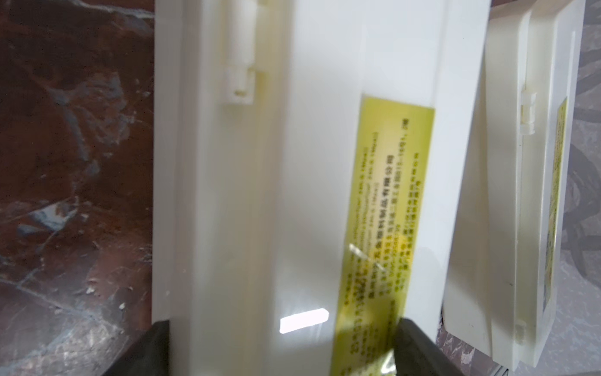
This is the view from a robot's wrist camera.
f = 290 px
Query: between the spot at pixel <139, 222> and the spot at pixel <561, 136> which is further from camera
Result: the spot at pixel <561, 136>
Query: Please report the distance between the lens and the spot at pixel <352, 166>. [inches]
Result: 3.0 inches
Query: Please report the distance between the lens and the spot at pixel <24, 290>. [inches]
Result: 4.0 inches
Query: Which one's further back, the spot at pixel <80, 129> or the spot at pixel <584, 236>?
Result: the spot at pixel <584, 236>
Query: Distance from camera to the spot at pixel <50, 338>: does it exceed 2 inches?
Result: yes
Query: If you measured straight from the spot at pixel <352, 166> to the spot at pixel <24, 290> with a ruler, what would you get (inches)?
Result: 4.9 inches
